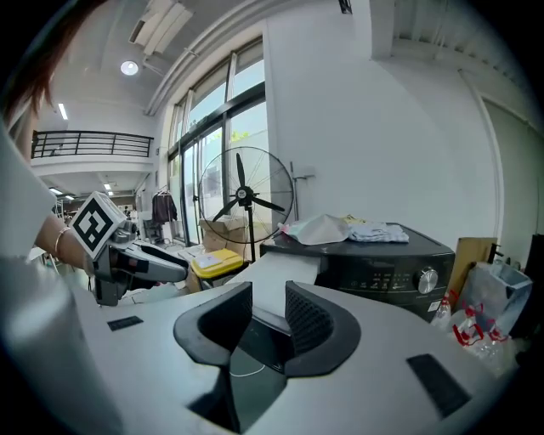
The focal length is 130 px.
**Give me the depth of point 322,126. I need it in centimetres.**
Close to 86.4cm.

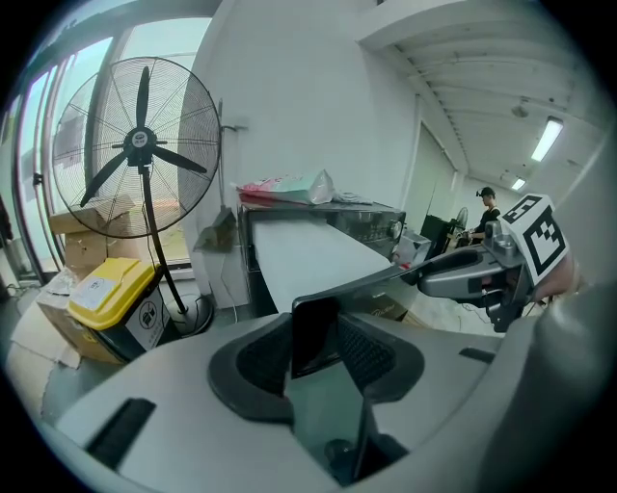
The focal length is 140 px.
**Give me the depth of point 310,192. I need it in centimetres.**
Close to 30.2cm.

